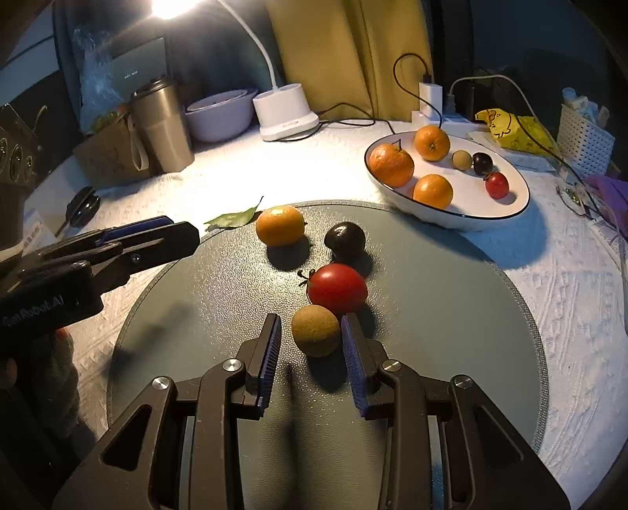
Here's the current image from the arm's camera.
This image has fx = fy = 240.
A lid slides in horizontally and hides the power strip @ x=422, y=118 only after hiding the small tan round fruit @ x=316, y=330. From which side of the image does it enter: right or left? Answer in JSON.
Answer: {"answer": "left"}
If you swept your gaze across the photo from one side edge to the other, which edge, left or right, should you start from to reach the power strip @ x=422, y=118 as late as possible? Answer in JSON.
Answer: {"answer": "left"}
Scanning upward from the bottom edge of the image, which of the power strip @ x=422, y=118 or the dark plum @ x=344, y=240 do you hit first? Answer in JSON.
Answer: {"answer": "the dark plum"}
